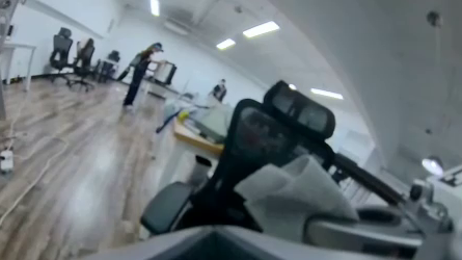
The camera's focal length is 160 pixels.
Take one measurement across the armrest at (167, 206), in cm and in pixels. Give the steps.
Real size ≈ 8.3 cm
Endpoints: (153, 198), (180, 214)
Apparent size = √((180 − 153)² + (214 − 198)²) = 31 px
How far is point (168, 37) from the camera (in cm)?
494.8
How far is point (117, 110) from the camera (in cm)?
270.9
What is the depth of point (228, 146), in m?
0.66
